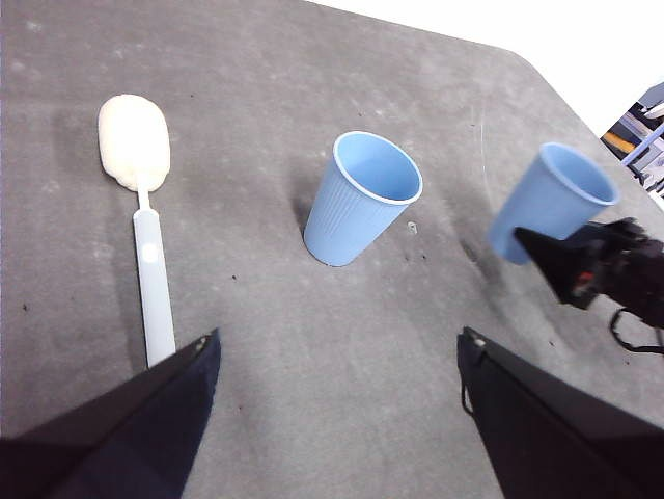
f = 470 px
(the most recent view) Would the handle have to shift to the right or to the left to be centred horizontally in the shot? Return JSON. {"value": "right"}
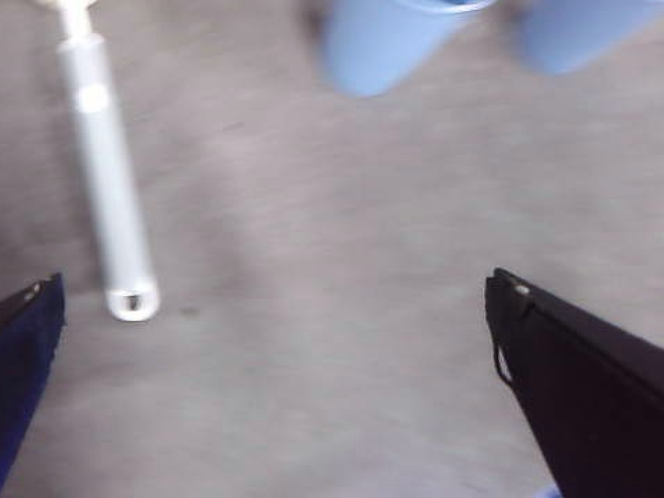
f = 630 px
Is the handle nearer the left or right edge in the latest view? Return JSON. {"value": "left"}
